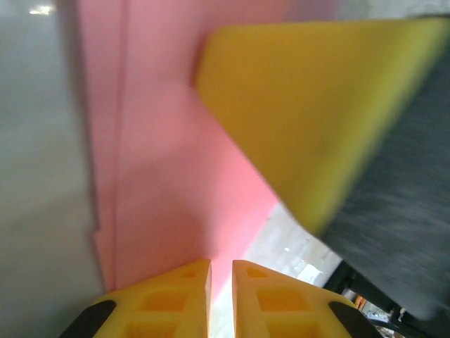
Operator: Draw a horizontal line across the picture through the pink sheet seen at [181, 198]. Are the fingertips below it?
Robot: yes
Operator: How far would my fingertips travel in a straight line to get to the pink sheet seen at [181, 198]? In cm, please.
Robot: 3.4
